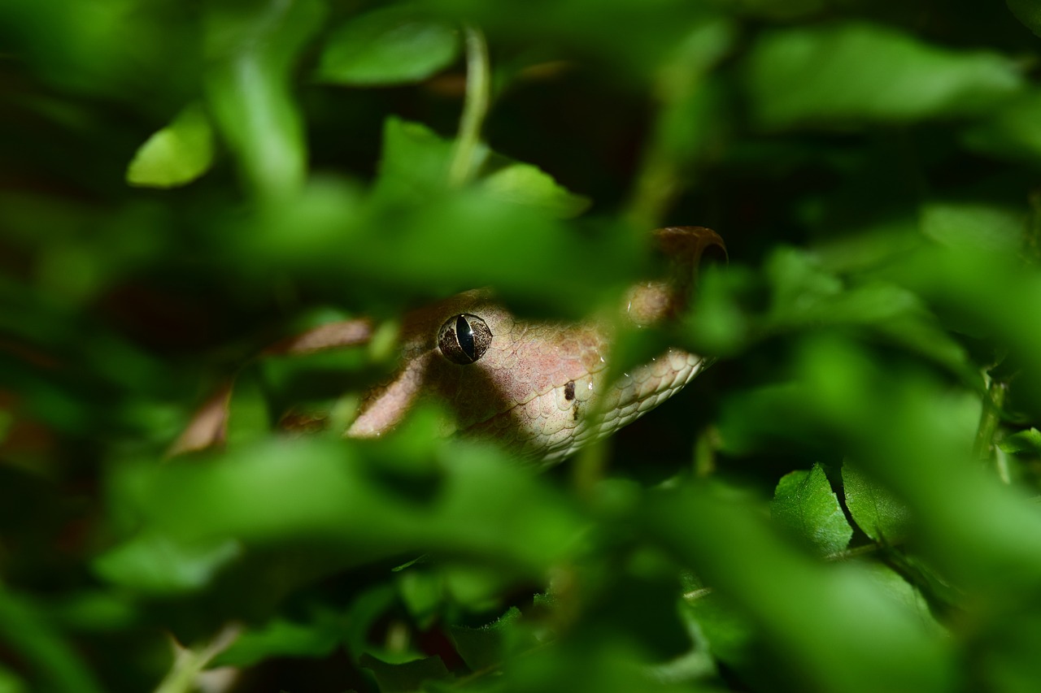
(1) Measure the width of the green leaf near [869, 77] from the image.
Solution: 0.3 inches.
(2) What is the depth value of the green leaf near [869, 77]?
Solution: 4.5 inches.
